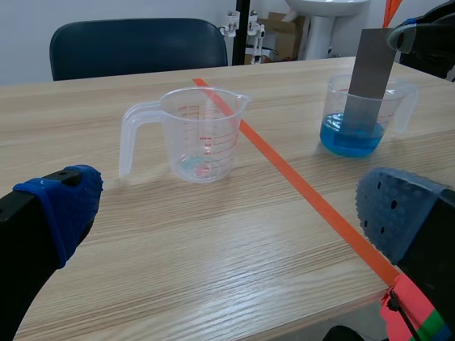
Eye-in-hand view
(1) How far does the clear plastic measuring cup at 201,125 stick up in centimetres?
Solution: 8.7 cm
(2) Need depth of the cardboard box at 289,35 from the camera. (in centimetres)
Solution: 256.0 cm
